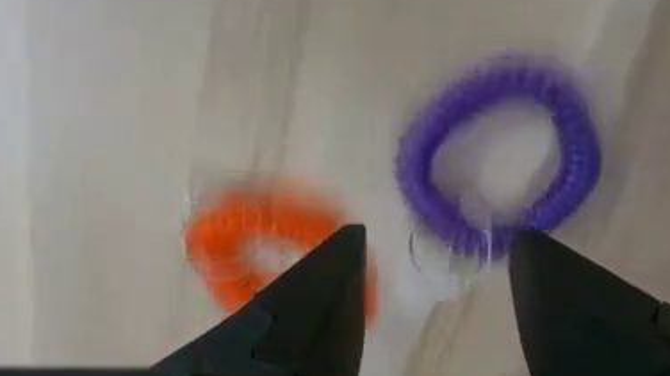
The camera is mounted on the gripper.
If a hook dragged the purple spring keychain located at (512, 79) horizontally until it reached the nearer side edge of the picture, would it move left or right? right
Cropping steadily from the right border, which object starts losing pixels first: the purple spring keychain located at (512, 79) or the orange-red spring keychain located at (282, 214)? the purple spring keychain
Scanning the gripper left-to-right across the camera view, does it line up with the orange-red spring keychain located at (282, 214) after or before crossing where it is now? before
